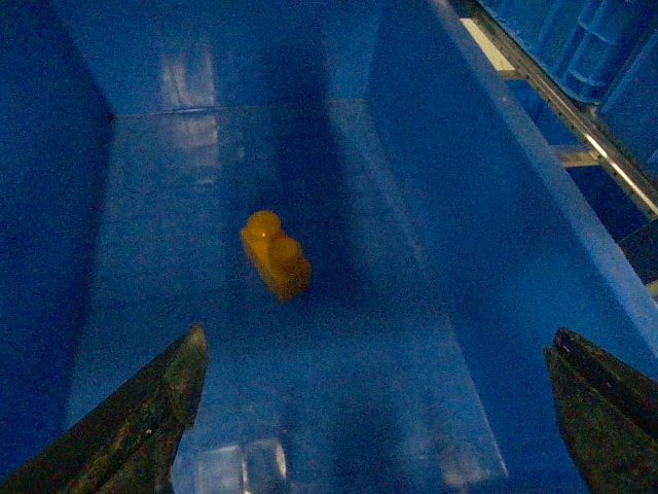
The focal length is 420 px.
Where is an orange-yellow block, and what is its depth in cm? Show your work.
Position in the image: (275, 252)
Edge pixels: (251, 216), (300, 291)
Apparent size = sqrt((300 - 251)**2 + (291 - 216)**2) = 90 px
Real size ~ 7.6 cm
Depth = focal length * real size / apparent size = 420 * 7.6 / 90 = 35.5 cm
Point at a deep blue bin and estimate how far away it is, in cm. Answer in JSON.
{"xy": [360, 118], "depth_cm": 50.9}
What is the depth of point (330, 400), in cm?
31.7
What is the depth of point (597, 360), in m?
0.085
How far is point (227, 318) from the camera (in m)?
0.353
